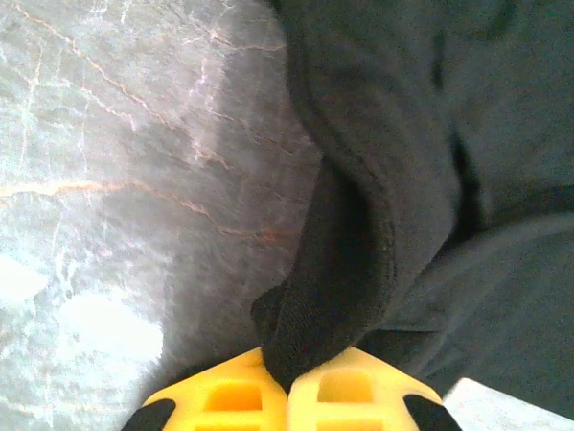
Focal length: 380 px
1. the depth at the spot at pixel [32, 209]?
About 16.9 centimeters.
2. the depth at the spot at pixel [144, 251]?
About 18.8 centimeters.
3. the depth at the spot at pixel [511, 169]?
About 23.6 centimeters.
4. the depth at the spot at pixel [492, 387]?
About 28.0 centimeters.
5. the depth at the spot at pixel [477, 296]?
About 23.0 centimeters.
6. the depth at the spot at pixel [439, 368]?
About 23.2 centimeters.
